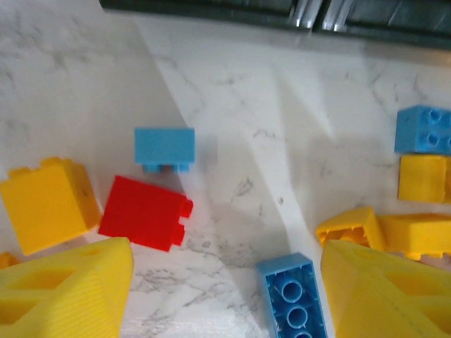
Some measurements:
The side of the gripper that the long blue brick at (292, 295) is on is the right.
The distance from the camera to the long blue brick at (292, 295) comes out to 6.5 inches.
